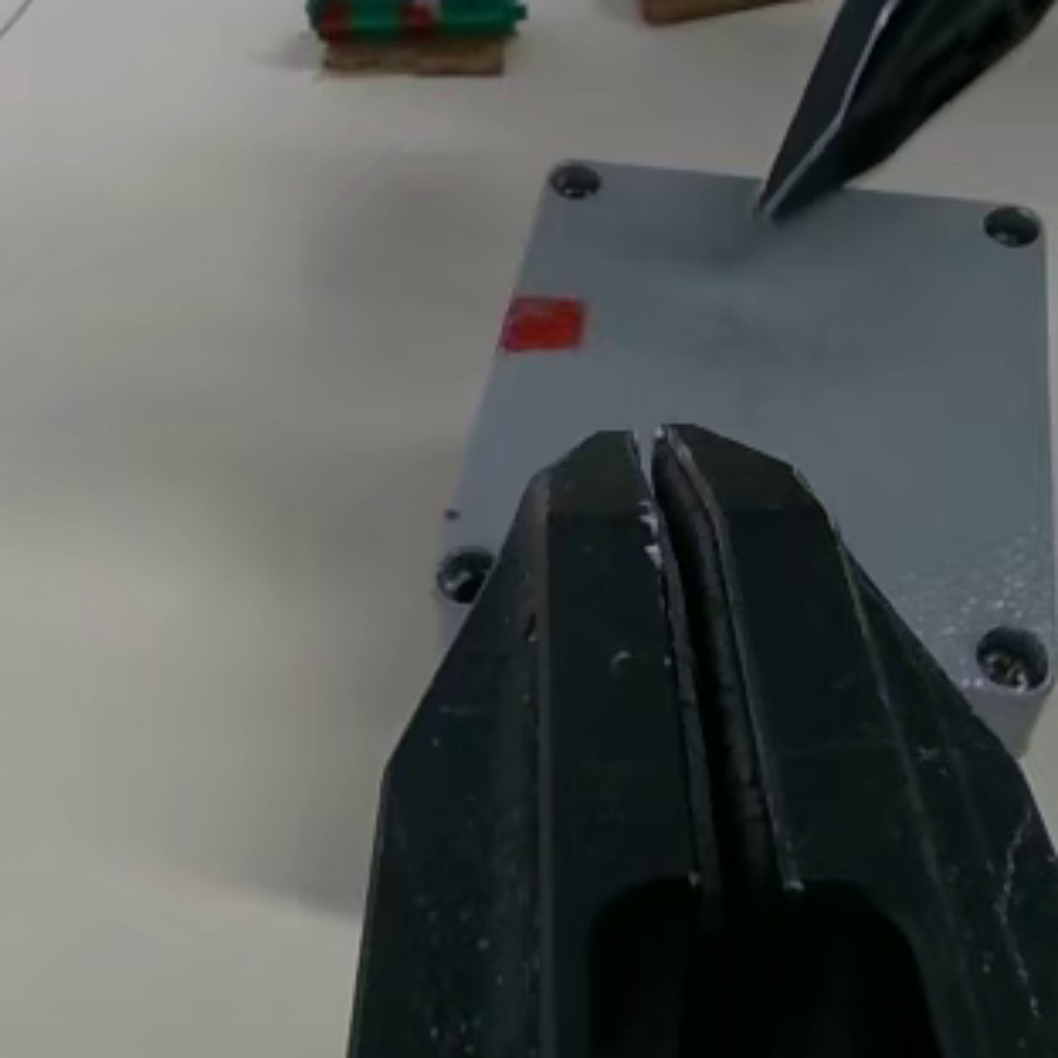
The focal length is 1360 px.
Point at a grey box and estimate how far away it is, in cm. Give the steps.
Location: (866, 344)
Edge pixels: (506, 327), (1049, 489)
Apparent size = sqrt((1049 - 506)^2 + (489 - 327)^2) = 567 px
Real size: about 6.6 cm
Distance from the camera = focal length * real size / apparent size = 1360 * 6.6 / 567 = 15.8 cm
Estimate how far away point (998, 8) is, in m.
0.162
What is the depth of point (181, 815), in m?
0.196
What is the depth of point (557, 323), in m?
0.169
